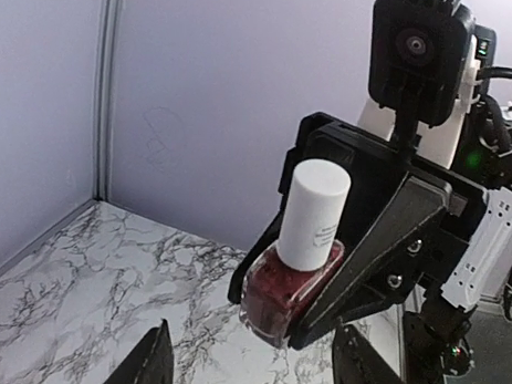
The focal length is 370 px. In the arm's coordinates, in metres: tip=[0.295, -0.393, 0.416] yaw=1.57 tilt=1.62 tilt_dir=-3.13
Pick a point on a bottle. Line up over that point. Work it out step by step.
Bottle: at (292, 281)
Where the gripper would land: below the picture
Gap right in the picture ~ 0.010 m
Gap up in the picture ~ 0.017 m
Picture right, in the arm's axes = (cos(yaw), sin(yaw)) = (cos(1.57), sin(1.57)) = (0.001, 1.000)
Picture up, in the arm's axes = (-sin(yaw), cos(yaw)) = (-1.000, 0.001)
Move = gap right * picture right + gap up * picture up = 0.010 * (0.001, 1.000) + 0.017 * (-1.000, 0.001) = (-0.017, 0.010) m
New position = tip + move = (0.295, -0.393) + (-0.017, 0.010) = (0.278, -0.383) m
Distance to move = sqrt((-0.017)**2 + 0.010**2) = 0.01972 m
Lined up to begin with (within 0.02 m)? 0.01972 < 0.02, so yes
